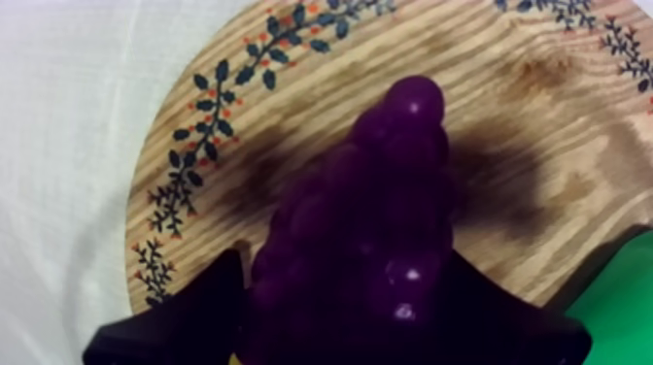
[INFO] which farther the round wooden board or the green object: the round wooden board
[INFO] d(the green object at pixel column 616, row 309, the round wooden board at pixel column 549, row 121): 0.082 m
